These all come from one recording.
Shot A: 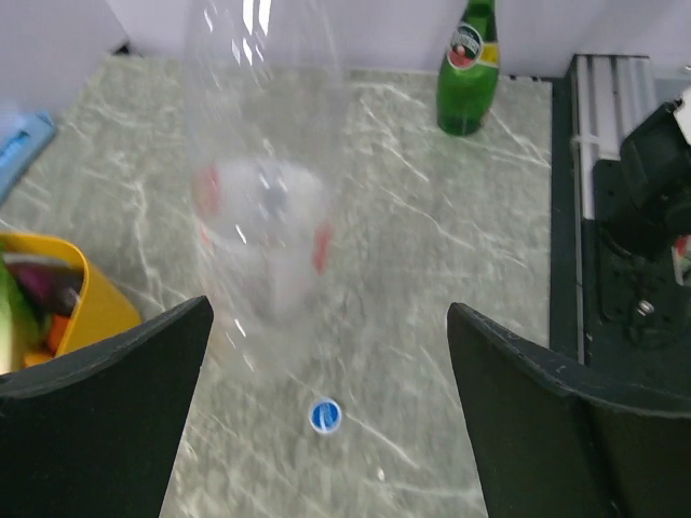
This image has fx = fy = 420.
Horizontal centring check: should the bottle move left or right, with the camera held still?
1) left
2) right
1

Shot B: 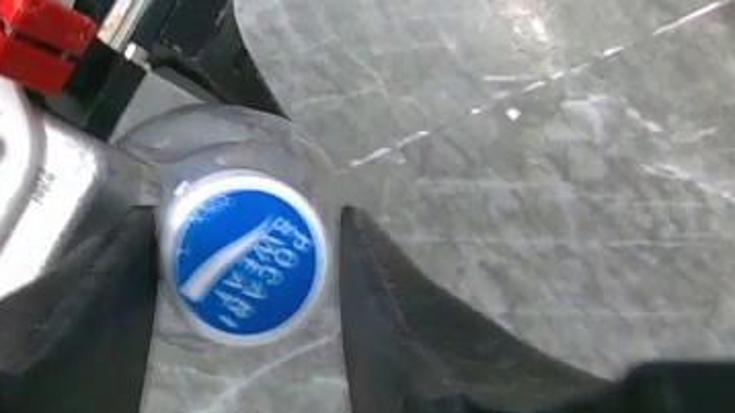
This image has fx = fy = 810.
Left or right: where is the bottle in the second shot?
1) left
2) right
1

